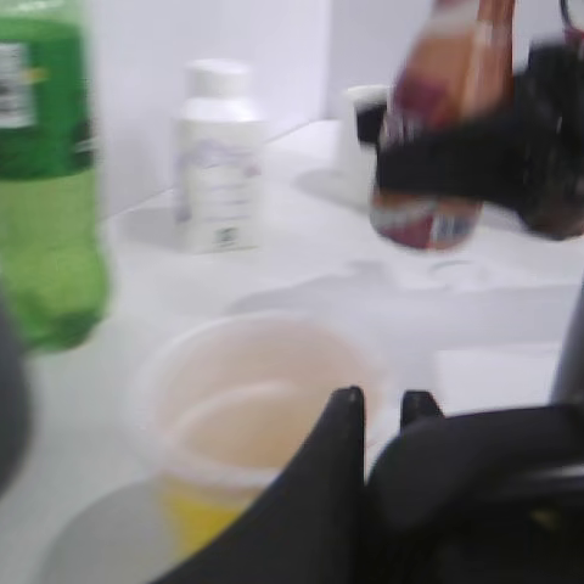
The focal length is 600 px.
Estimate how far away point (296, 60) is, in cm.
67.1
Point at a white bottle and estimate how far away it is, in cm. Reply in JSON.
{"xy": [223, 124], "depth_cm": 37.5}
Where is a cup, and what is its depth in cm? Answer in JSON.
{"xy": [230, 400], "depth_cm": 19.6}
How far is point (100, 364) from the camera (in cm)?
30.2
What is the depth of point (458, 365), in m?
0.328
